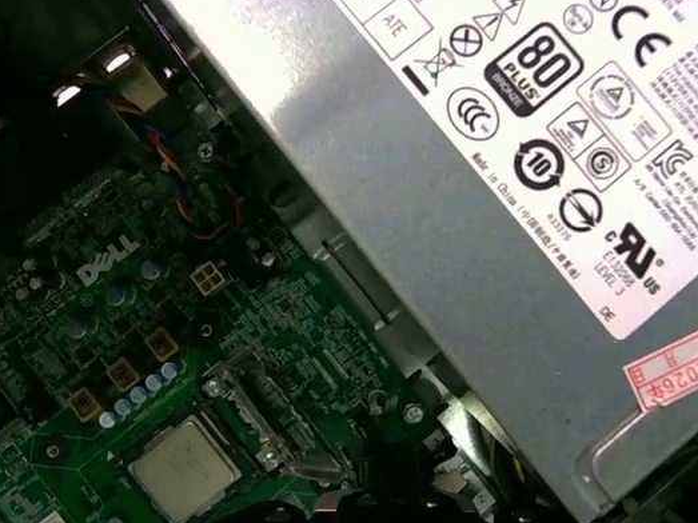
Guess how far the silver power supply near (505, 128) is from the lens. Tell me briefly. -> 7.0 centimeters.
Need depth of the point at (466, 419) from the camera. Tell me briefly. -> Somewhere near 21.7 centimeters.
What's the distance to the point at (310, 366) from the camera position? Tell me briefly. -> Close to 20.9 centimeters.
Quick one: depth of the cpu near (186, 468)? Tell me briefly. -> Looks like 20.2 centimeters.
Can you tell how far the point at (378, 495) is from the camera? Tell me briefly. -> About 11.0 centimeters.
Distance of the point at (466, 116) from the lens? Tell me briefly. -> 7.0 centimeters, roughly.
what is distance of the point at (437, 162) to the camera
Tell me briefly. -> 7.0 centimeters, roughly.
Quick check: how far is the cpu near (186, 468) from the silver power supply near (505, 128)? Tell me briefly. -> About 18.3 centimeters, straight-line.
